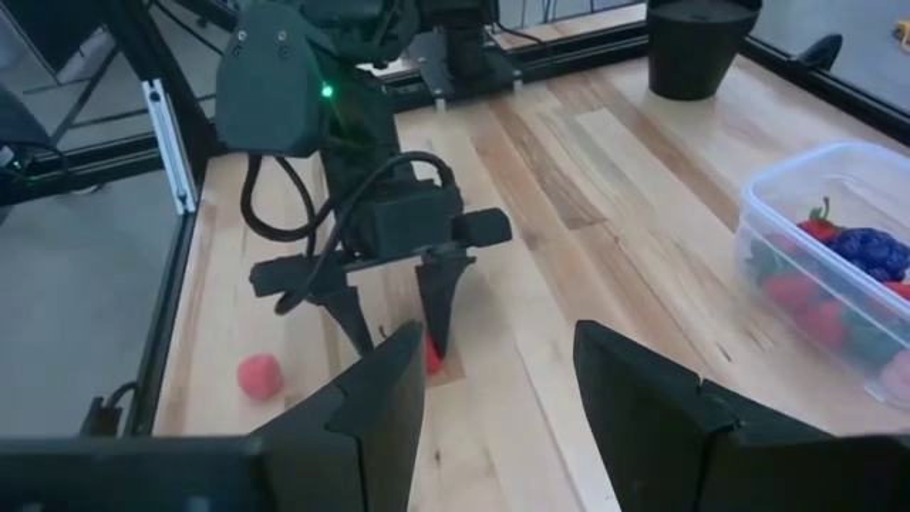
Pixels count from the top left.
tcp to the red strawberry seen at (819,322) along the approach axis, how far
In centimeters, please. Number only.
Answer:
18.1
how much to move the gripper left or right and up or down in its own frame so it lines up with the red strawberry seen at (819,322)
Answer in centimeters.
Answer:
right: 23.6, then down: 9.4
